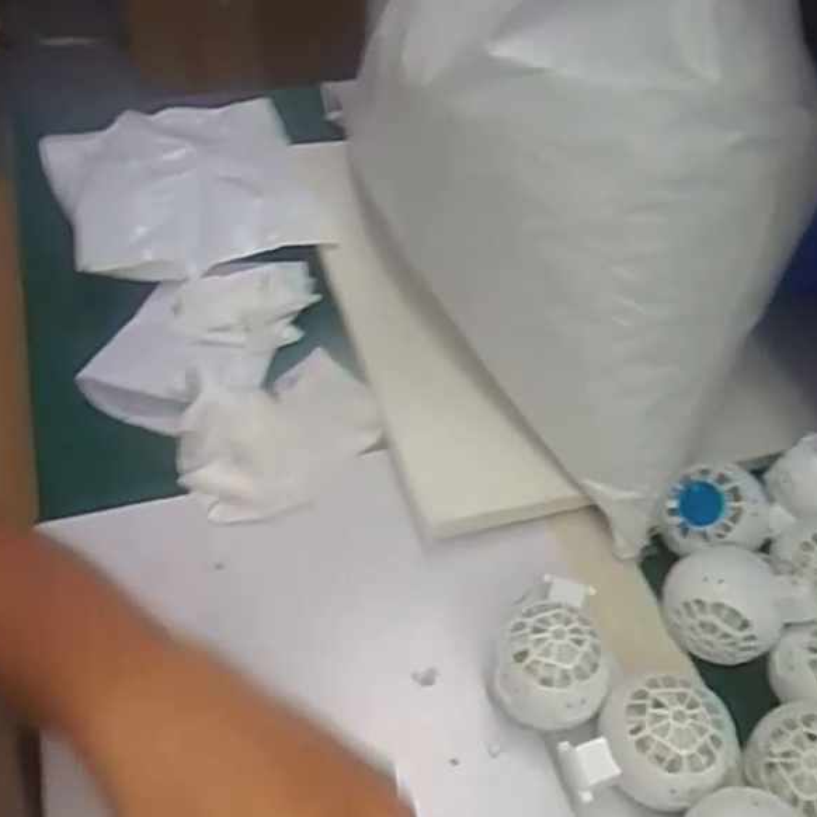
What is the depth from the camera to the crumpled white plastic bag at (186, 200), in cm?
70.7
